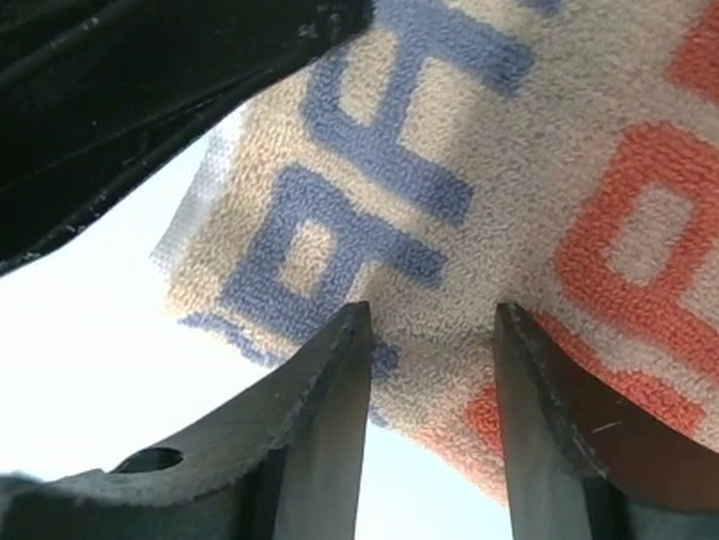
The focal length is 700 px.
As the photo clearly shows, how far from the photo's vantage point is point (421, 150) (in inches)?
5.38

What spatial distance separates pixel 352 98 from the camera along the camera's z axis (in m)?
0.140

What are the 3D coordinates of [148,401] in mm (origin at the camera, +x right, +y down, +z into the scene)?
(-58, 36, 195)

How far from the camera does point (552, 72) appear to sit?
12.2 cm

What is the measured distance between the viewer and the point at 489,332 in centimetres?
14.1

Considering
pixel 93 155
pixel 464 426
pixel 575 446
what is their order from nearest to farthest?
1. pixel 575 446
2. pixel 93 155
3. pixel 464 426

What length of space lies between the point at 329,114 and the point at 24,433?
0.153 meters

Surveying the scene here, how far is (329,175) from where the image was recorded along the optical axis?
14.7 cm

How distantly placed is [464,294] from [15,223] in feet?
0.264

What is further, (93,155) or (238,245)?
(238,245)

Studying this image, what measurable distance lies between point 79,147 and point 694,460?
94 millimetres

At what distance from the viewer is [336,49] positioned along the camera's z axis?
13.8 centimetres

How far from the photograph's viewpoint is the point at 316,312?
15.6cm

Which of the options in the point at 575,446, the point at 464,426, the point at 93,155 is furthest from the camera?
the point at 464,426

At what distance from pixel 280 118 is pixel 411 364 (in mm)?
58

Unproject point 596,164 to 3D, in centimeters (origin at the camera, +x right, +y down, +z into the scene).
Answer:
(4.3, -1.9, 12.4)

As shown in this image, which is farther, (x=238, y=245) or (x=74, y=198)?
(x=238, y=245)

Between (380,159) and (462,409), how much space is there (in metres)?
0.056

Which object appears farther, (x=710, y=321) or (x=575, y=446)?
(x=710, y=321)

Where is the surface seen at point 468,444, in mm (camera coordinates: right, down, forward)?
(24, 38, 149)

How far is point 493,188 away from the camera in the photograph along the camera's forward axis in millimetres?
133

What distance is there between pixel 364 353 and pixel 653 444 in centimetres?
6.9

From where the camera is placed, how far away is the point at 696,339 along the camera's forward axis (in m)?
0.124
